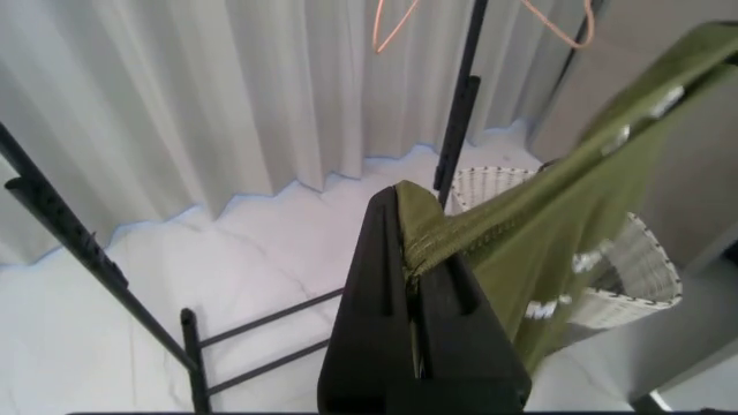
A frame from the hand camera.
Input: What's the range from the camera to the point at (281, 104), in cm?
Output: 126.5
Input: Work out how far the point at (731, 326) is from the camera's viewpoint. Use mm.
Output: 1186
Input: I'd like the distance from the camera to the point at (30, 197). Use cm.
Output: 50.5
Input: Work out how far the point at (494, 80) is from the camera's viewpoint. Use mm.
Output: 1540
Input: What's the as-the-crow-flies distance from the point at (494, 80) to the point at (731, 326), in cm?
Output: 117.2
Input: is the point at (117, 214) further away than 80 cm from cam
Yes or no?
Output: yes
